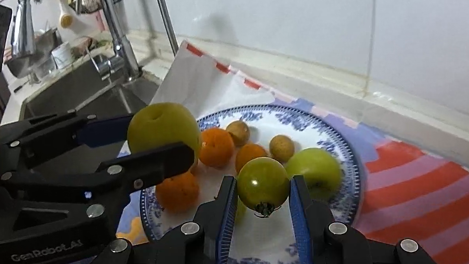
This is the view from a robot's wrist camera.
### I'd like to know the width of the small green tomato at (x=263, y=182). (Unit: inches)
1.1in

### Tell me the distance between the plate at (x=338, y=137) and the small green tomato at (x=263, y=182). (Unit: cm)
16.1cm

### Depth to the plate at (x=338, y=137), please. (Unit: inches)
9.9in

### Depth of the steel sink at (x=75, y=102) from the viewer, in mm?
492mm

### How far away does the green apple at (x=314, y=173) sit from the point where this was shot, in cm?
18.4cm

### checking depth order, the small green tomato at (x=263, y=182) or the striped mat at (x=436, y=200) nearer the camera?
The small green tomato

